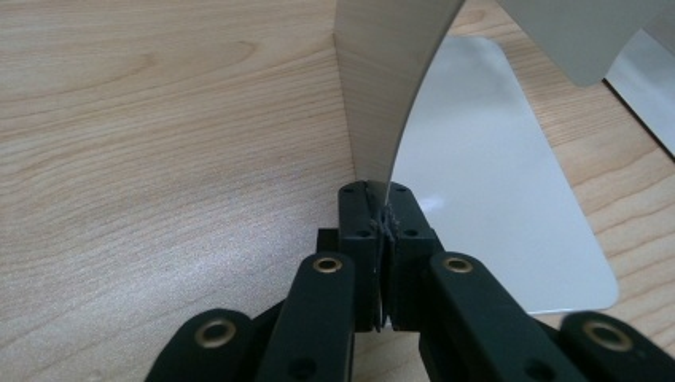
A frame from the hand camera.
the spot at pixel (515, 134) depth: 15 cm.
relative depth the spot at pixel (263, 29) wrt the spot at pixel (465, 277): 10 cm.
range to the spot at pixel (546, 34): 16 cm.
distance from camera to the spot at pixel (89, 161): 11 cm.
